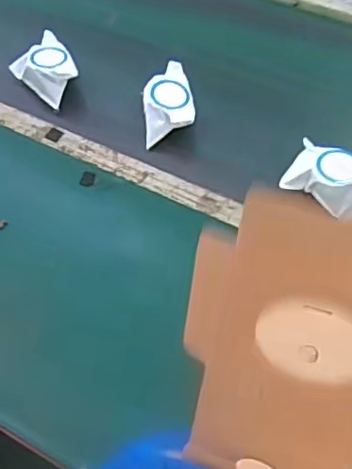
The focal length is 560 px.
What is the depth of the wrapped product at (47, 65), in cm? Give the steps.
Edges: (11, 63), (58, 111)
True size ≈ 10.0 cm
Size in the image = √((58 - 11)² + (111 - 63)²) = 67 px
Distance = focal length × true size / size in the image = 560 × 10.0 / 67 = 83.6 cm
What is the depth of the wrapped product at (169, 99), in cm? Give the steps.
Edges: (175, 61), (148, 150)
True size ≈ 13.0 cm
Size in the image = √((175 - 148)² + (150 - 61)²) = 93 px
Distance = focal length × true size / size in the image = 560 × 13.0 / 93 = 78.3 cm
